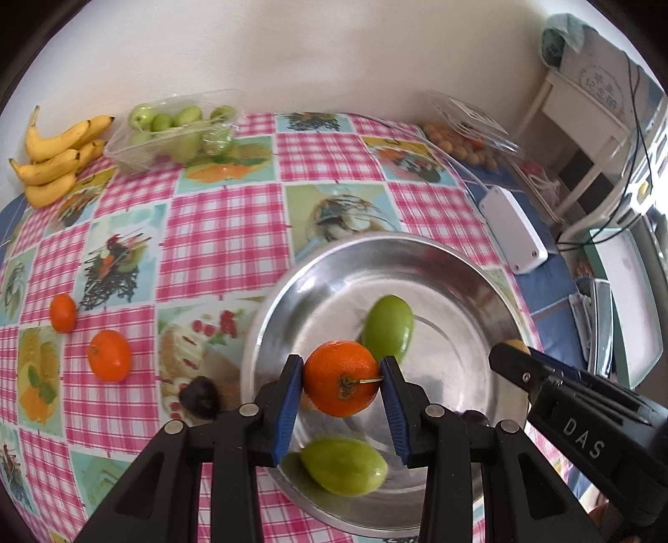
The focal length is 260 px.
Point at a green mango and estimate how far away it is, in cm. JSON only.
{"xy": [346, 466], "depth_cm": 12.7}
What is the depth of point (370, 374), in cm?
11.1
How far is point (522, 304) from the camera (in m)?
0.249
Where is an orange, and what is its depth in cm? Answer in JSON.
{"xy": [335, 368], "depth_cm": 10.7}
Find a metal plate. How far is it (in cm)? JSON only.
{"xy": [323, 300], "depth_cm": 20.1}
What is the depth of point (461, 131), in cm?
28.8
